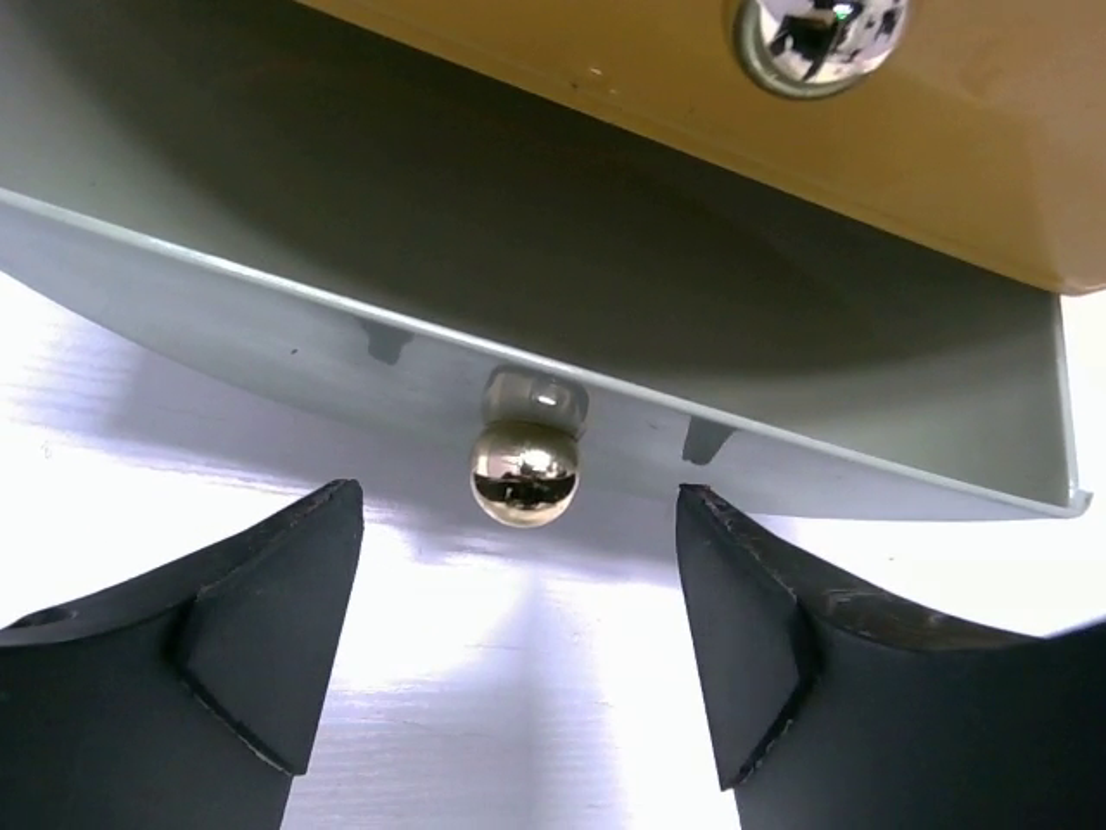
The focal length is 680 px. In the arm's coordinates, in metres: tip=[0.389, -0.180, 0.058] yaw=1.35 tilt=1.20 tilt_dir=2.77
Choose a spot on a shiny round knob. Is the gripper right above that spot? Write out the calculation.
Shiny round knob: at (524, 462)
Spot straight below the gripper: (515, 497)
Offset right in the image ≈ -0.005 m
Offset up in the image ≈ 0.003 m
Image right, in the arm's axes = (cos(yaw), sin(yaw)) = (cos(1.35), sin(1.35)) = (0.219, 0.976)
Image up, in the arm's axes = (-sin(yaw), cos(yaw)) = (-0.976, 0.219)
Move = offset right × image right + offset up × image up = -0.005 × (0.219, 0.976) + 0.003 × (-0.976, 0.219) = (-0.004, -0.004) m
Goal = tip + move = (0.389, -0.180) + (-0.004, -0.004) = (0.385, -0.184) m
Distance to move = √((-0.004)² + (-0.004)²) = 0.006 m
Lined up (within 0.02 m)? 0.006 < 0.02, so yes
